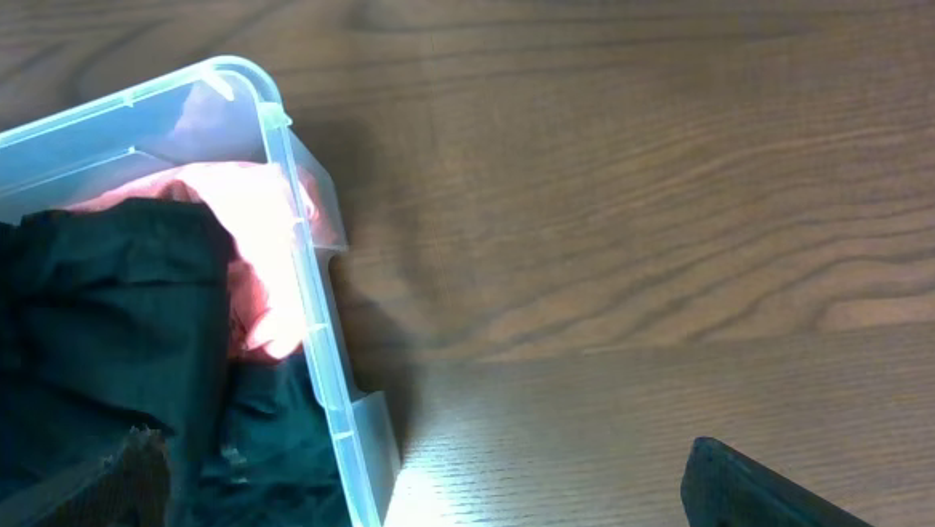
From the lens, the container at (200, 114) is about 11.0 inches away.
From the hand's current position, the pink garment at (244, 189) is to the left.
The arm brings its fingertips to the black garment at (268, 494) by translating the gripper 3.8 inches left, 6.7 inches down and 6.2 inches forward.
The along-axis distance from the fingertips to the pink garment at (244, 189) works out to 8.8 inches.
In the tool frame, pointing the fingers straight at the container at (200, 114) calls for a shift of 4.8 inches left and 1.6 inches up.
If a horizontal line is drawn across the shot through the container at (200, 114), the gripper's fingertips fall below it.
